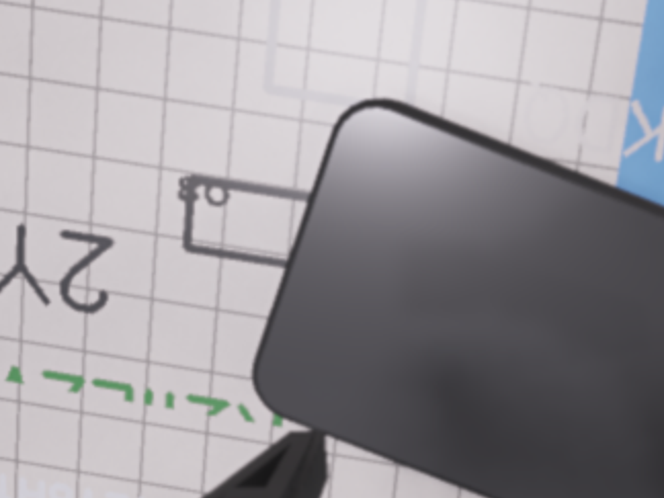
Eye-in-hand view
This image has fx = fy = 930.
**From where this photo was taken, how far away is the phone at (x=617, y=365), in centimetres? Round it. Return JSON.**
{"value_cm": 17}

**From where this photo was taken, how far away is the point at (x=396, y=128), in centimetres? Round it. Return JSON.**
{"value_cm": 18}

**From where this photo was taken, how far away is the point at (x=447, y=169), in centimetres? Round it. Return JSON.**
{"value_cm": 18}

